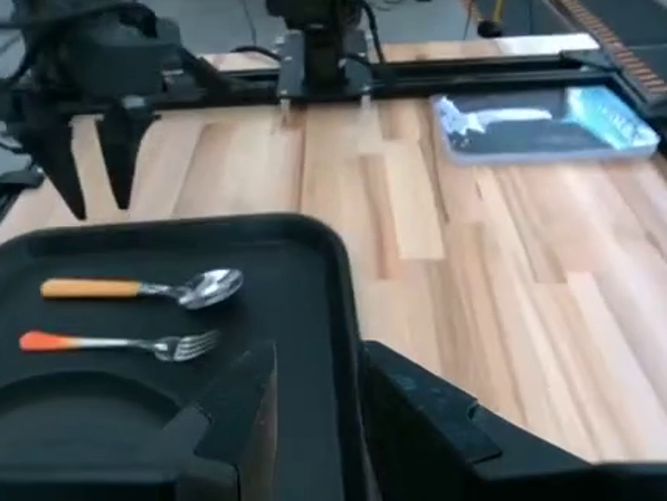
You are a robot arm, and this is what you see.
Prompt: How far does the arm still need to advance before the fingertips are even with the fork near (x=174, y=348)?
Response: 25.9 cm

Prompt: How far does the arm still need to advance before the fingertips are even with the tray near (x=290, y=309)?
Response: 29.1 cm

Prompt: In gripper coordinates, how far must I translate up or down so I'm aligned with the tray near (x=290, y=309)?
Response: down by 12.2 cm

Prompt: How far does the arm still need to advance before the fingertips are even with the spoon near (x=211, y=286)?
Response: 30.0 cm

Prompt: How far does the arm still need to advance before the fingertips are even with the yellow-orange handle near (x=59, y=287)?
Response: 32.6 cm

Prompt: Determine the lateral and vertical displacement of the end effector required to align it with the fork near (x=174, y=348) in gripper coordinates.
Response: left by 9.2 cm, then down by 14.1 cm

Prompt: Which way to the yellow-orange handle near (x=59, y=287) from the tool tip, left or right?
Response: left

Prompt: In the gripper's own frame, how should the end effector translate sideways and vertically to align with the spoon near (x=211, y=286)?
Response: left by 6.6 cm, then down by 10.4 cm

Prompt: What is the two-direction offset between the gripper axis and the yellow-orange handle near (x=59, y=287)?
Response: left by 20.8 cm, then down by 11.7 cm

